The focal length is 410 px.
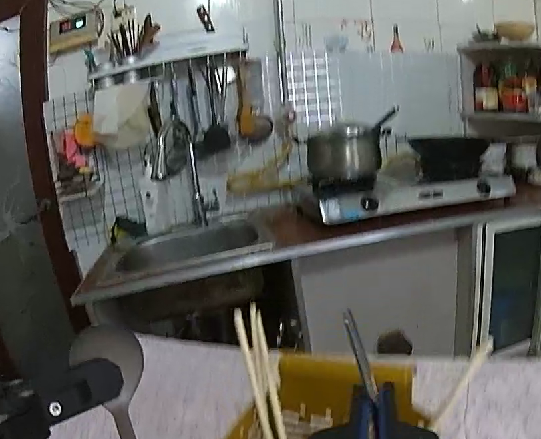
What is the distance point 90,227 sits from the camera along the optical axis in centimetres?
155.0

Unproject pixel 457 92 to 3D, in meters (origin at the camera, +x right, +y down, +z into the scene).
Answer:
(0.819, -0.616, 1.695)

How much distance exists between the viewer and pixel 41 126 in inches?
56.36

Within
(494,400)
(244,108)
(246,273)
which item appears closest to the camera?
(494,400)

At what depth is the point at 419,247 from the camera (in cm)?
122.4

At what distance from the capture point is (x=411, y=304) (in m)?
1.267

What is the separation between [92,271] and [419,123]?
1416 millimetres

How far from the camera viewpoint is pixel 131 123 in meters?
1.368

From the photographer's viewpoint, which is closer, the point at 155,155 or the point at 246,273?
the point at 246,273

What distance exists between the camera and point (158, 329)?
1.495 metres

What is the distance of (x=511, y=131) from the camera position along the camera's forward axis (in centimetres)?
167.8

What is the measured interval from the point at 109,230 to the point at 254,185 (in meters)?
0.607

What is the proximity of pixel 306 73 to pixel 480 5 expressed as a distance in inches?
37.61

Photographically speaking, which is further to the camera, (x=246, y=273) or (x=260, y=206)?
(x=260, y=206)

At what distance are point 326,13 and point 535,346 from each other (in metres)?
1.594

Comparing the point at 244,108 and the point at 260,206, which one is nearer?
the point at 244,108

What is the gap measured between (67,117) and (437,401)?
1.564 meters

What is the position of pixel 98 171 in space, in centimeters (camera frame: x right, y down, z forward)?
(-68.0, -20.4, 151.3)

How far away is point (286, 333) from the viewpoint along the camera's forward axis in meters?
1.437

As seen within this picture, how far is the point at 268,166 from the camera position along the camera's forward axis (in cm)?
159.6

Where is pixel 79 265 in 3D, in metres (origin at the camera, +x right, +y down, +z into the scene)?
(-0.798, 0.153, 1.570)

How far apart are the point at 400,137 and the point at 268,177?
0.582m

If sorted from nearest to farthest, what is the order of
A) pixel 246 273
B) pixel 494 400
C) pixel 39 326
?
pixel 494 400, pixel 246 273, pixel 39 326
